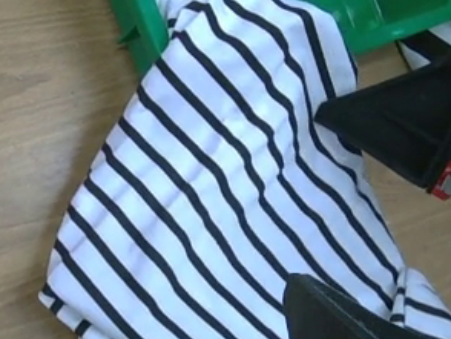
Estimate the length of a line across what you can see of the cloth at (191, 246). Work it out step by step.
True size: about 20.8 cm
Opposite edges: (49, 307), (364, 174)
Size in pixels = sqrt((364 - 49)^2 + (307 - 174)^2) = 342 px
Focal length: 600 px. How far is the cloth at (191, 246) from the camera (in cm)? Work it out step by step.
Depth = focal length * true size / size in pixels = 600 * 20.8 / 342 = 36.5 cm
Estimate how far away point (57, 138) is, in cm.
37.1
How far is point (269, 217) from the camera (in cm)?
34.7
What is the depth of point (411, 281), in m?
0.381
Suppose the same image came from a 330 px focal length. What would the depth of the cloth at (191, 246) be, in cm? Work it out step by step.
Depth = focal length * true size / size in pixels = 330 * 20.8 / 342 = 20.1 cm
